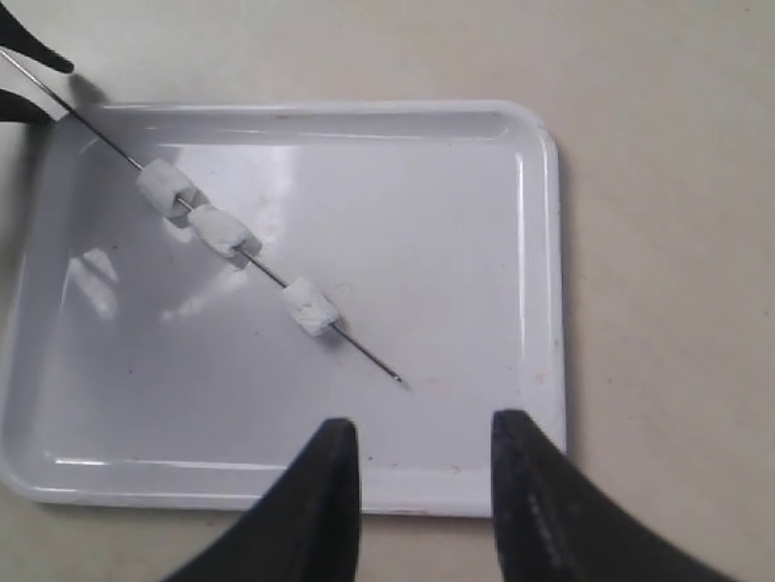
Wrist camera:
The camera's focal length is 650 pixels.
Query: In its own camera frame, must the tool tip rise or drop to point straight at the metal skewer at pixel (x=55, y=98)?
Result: Go up to aim at the metal skewer at pixel (x=55, y=98).
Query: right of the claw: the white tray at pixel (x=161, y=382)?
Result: No
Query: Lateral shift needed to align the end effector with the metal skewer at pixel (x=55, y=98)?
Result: Should be 0.191 meters left.
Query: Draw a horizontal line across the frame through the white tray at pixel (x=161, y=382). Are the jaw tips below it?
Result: Yes.
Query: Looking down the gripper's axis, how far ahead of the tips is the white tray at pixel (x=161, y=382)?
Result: 0.175 meters ahead.
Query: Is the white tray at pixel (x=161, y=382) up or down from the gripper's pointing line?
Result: In the gripper frame, the vertical direction toward the white tray at pixel (x=161, y=382) is down.
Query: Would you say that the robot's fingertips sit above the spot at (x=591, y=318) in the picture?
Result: No.
